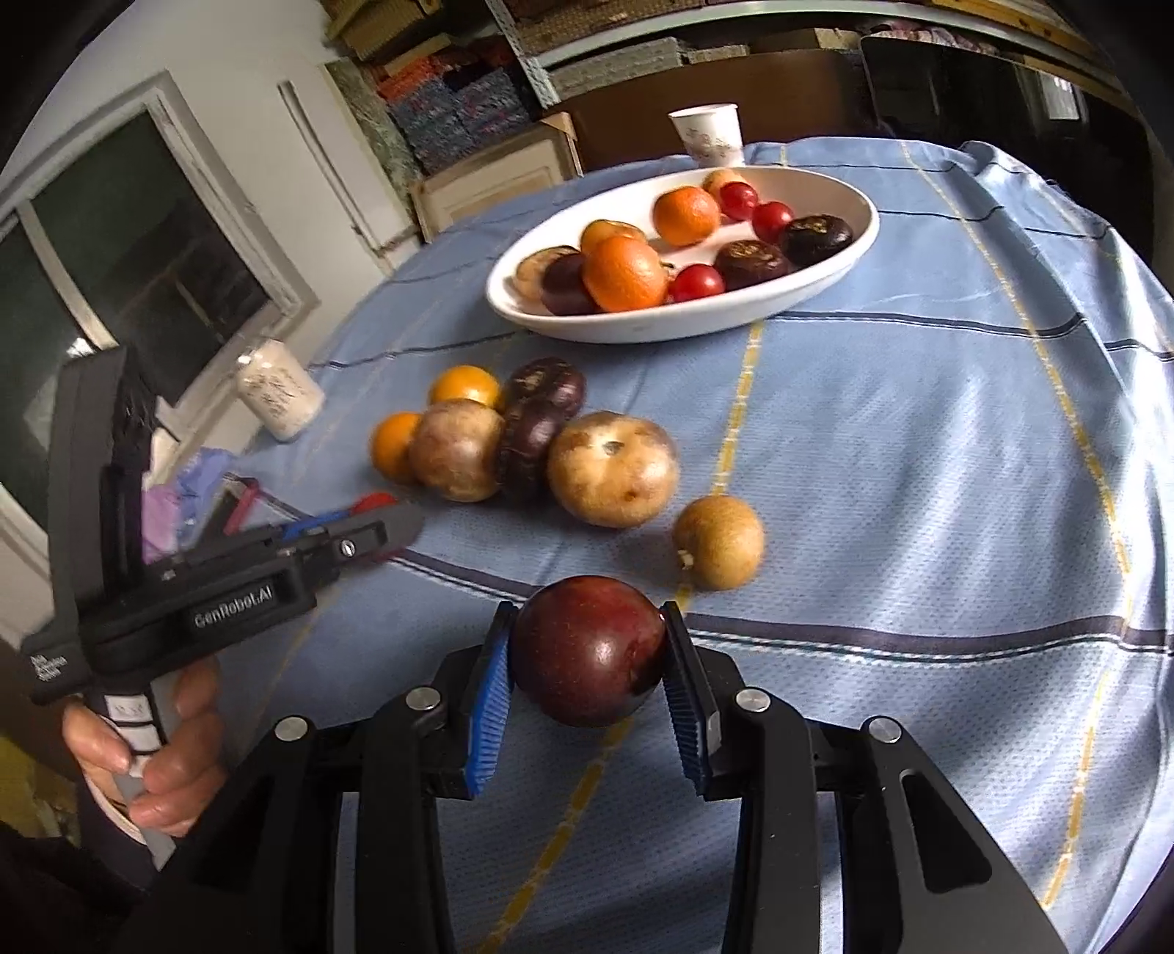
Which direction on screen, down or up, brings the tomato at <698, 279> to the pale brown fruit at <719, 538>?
down
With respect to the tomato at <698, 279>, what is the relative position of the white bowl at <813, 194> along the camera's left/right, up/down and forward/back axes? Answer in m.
0.106 m to the right, 0.112 m up, 0.044 m forward
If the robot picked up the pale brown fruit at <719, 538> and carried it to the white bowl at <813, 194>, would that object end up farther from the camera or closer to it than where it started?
farther
